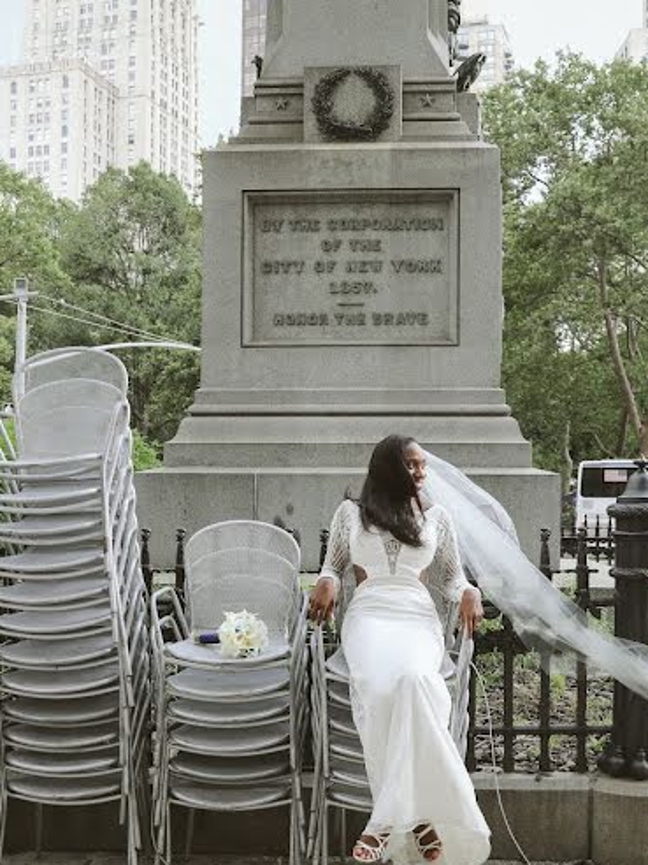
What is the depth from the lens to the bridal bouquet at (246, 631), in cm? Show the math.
Opposite edges: (217, 633), (267, 633)
Actual span across the view ~ 19.7 cm
Apparent span = 267 - 217 = 50 px
Focal length ~ 1170 px
Depth = focal length * actual span / apparent span = 1170 * 19.7 / 50 = 461.0 cm
